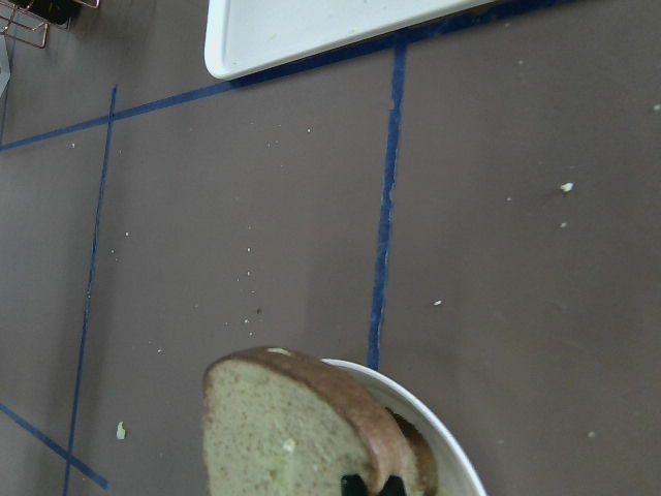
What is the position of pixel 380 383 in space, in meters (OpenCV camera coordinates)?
(0.027, 0.077, 0.269)

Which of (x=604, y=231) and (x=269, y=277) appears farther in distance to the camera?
(x=269, y=277)

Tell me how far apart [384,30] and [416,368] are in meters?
0.22

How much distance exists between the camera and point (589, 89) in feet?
0.80

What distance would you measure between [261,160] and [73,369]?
1.235ft

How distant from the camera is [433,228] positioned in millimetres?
291

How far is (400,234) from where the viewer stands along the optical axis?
0.30 meters

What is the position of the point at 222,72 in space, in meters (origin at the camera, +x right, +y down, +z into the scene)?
(-0.097, -0.154, 0.422)

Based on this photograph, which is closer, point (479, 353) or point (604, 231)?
point (604, 231)

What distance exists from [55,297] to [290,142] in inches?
17.39

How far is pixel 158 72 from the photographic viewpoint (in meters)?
0.52

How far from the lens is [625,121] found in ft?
0.76

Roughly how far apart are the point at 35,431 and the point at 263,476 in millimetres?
587

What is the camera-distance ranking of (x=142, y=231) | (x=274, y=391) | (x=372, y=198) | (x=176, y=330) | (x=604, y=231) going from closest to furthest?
(x=274, y=391), (x=604, y=231), (x=372, y=198), (x=176, y=330), (x=142, y=231)

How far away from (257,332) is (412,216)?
0.16 m

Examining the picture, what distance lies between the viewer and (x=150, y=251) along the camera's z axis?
1.605 feet

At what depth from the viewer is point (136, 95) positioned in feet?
1.78

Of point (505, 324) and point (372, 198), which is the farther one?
point (372, 198)

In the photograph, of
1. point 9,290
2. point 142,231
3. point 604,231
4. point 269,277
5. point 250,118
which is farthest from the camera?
point 9,290

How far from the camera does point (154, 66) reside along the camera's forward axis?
0.52m

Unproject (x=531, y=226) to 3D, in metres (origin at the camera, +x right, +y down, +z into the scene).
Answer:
(0.106, -0.010, 0.255)

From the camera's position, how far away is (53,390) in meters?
0.60

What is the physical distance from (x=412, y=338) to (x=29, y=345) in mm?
608
